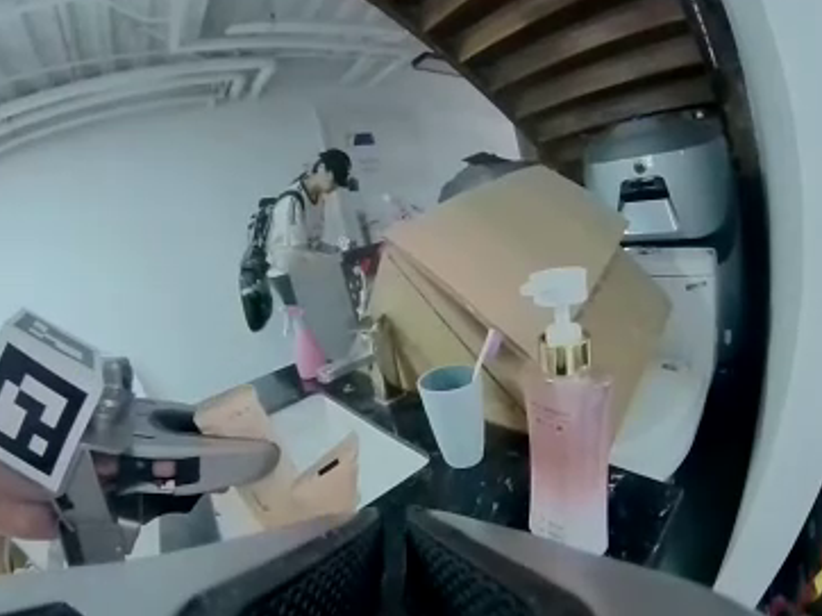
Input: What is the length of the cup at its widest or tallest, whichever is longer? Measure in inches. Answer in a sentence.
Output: I'd guess 5.3 in.
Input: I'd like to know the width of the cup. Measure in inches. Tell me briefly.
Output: The cup: about 2.7 in.
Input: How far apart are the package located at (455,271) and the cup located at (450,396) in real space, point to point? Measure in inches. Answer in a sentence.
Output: I'd say 6.3 in.
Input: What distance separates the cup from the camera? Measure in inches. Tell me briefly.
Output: 15.7 in or so.
